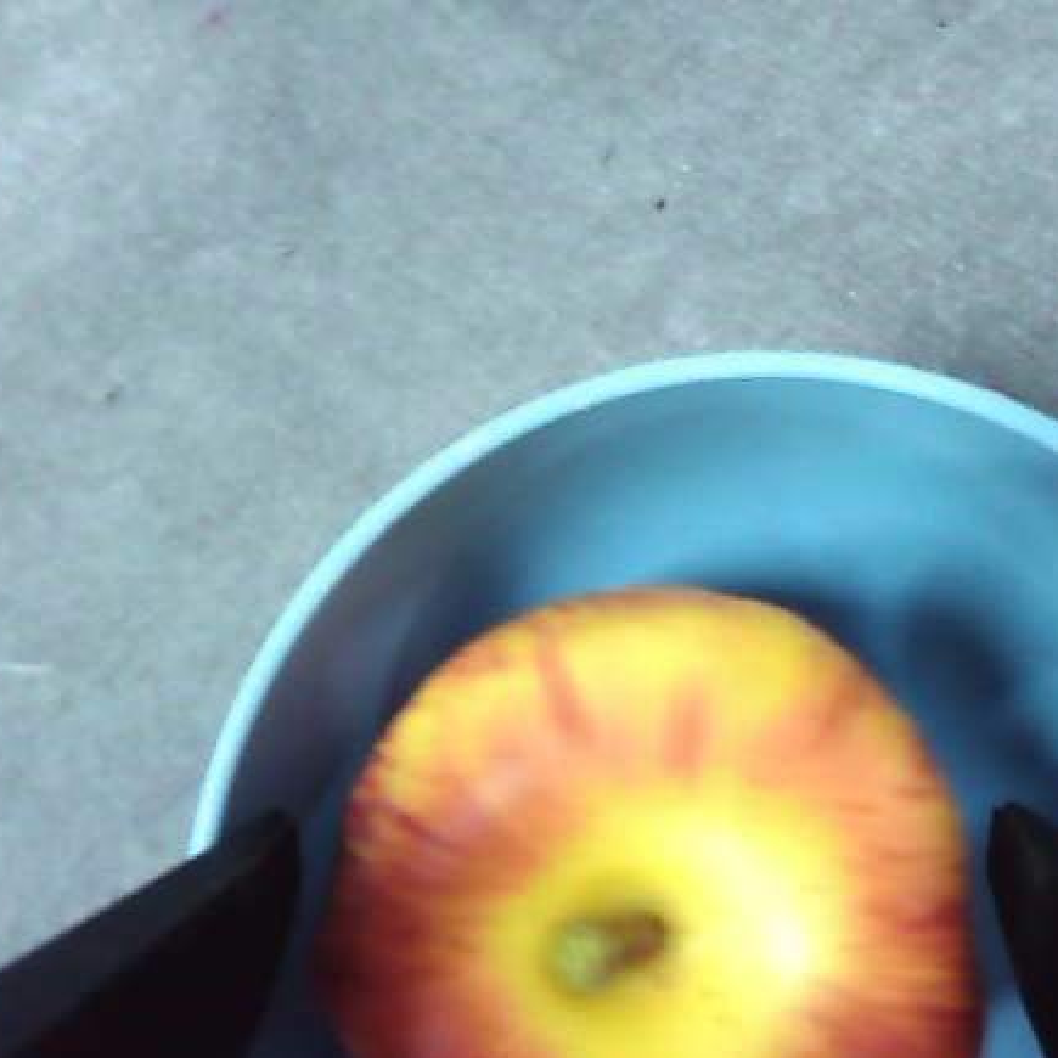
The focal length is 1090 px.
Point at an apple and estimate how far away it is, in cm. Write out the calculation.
Location: (650, 923)
Opposite edges: (336, 876), (966, 876)
Span in pixels = 966 − 336 = 630 px
True span ≈ 6.0 cm
Distance from the camera = focal length × true span / span in pixels = 1090 × 6.0 / 630 = 10.4 cm
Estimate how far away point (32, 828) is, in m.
0.182
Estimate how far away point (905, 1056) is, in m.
0.096
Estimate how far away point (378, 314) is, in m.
0.183
